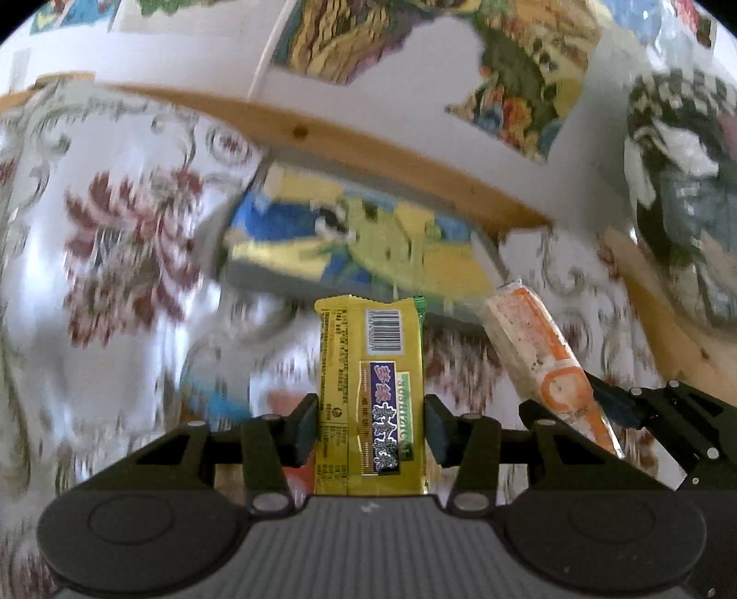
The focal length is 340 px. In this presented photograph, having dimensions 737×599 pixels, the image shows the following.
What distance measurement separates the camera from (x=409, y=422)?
14.2cm

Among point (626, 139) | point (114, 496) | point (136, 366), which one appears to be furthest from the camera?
point (626, 139)

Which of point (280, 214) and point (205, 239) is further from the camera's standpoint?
point (280, 214)

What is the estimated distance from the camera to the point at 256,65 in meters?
0.391

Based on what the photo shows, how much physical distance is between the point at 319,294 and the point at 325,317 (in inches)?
5.92

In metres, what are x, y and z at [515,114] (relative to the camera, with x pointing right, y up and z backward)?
(0.263, 0.374, -0.502)

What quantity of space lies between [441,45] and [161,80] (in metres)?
0.454

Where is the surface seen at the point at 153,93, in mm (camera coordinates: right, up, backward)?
(-308, 318, -327)

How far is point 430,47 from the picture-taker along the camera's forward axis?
1.362ft

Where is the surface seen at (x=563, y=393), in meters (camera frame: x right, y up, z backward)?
(0.104, -0.040, -0.161)

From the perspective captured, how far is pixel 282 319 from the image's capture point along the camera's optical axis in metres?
0.312

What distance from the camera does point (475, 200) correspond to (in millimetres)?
527

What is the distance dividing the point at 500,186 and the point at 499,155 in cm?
6.5

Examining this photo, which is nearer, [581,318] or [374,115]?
[581,318]

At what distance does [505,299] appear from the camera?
19.1 cm

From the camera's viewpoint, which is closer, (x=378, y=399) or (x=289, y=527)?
(x=289, y=527)

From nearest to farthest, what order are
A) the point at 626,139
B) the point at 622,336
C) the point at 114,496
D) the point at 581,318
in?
the point at 114,496 → the point at 622,336 → the point at 581,318 → the point at 626,139

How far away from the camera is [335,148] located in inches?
17.55

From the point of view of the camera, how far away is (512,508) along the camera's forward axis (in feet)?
0.178

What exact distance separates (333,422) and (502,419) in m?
0.259

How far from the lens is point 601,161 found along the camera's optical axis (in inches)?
22.38

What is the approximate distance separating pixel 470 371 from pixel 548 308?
189 mm

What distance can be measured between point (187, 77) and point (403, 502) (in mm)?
595
